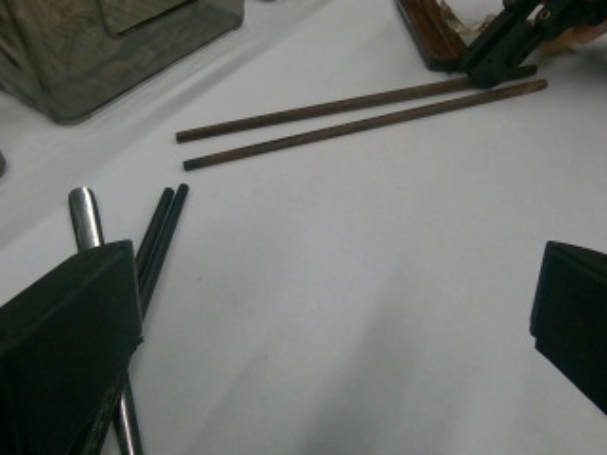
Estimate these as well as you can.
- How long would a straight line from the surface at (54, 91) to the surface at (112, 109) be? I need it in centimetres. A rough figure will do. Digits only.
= 3
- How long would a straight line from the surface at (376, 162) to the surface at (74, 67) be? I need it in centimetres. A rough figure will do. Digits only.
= 15
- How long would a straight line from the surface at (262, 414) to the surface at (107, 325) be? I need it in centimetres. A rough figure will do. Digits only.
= 7
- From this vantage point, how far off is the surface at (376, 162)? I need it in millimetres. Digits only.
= 210
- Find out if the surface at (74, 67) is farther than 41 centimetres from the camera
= No
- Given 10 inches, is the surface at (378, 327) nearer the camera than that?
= Yes
